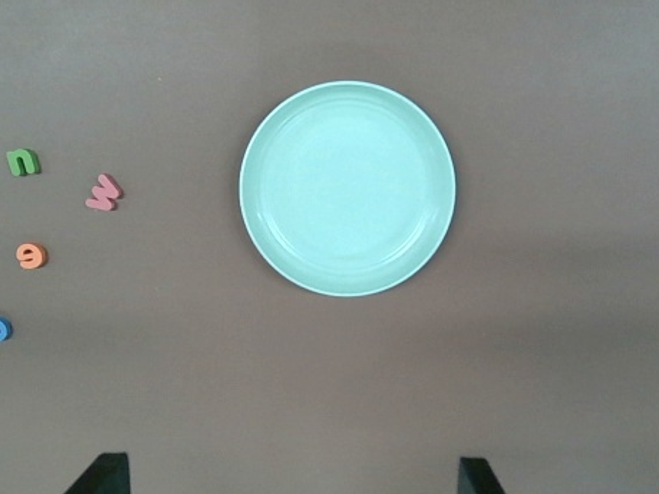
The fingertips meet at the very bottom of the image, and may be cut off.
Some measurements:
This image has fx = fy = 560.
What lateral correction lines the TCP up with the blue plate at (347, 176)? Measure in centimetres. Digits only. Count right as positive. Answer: +2.5
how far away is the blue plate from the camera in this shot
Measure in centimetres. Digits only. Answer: 53.1
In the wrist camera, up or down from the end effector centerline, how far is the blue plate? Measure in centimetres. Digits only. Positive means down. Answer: -10.1
